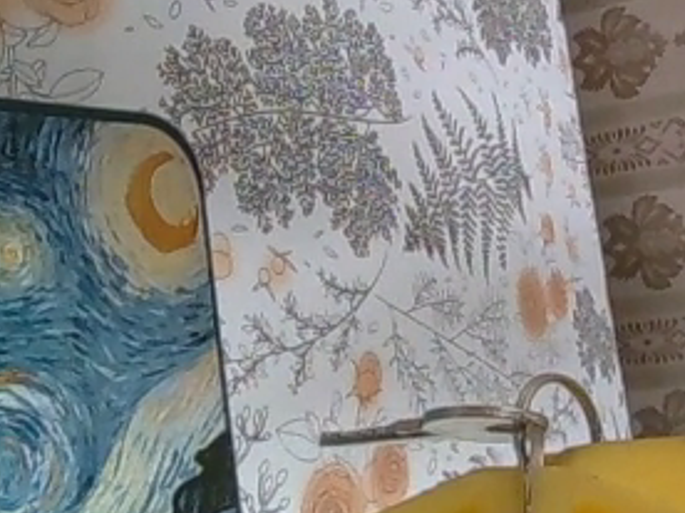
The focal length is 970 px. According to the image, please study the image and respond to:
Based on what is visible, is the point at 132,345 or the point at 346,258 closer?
the point at 132,345

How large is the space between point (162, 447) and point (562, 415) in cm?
38.6

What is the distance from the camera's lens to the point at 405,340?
0.415 m

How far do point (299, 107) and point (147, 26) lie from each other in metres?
0.077

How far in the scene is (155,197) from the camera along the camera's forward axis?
0.640ft

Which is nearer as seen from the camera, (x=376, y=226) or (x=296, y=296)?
(x=296, y=296)

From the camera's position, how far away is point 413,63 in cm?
45.4

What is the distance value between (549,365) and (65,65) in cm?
34.6

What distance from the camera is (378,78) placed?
1.393 ft

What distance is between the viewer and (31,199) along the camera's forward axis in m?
0.171

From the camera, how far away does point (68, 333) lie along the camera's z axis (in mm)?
175

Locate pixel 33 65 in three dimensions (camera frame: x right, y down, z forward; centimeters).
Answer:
(-8.2, -5.2, 27.2)

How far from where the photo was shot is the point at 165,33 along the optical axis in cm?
31.6

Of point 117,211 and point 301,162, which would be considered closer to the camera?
point 117,211

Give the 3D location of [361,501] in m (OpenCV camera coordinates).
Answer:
(0.008, 0.091, 0.374)

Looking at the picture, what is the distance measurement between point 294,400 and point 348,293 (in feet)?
0.177

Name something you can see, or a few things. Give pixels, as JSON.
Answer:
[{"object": "thin wire ring", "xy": [554, 380]}]

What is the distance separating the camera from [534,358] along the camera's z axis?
0.527 metres
